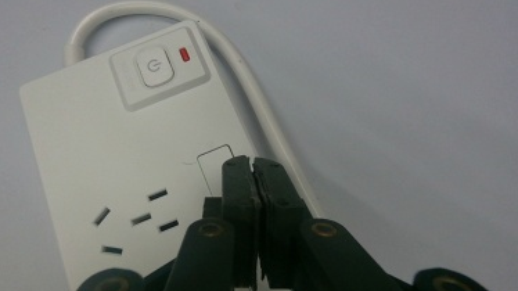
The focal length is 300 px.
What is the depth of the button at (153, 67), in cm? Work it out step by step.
Actual size ≈ 1.2 cm
Opposite edges: (141, 72), (168, 61)
Size in pixels = √((168 − 141)² + (72 − 61)²) = 29 px
Distance = focal length × actual size ÷ size in pixels = 300 × 1.2 ÷ 29 = 12.4 cm
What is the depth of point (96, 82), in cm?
13.1
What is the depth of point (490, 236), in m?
0.128
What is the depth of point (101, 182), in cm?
12.1
